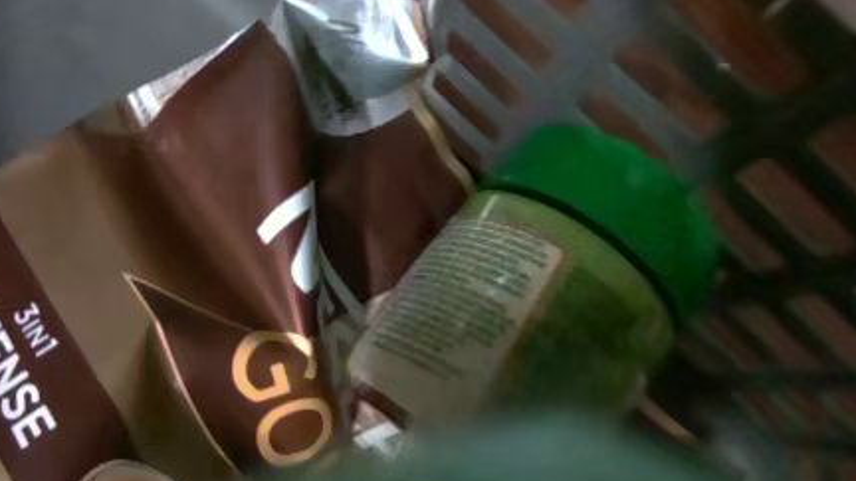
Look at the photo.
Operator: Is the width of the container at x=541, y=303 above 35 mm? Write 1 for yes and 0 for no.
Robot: 1
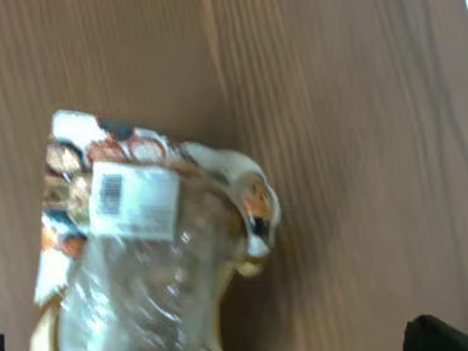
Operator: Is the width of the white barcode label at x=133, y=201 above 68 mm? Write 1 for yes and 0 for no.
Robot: 0
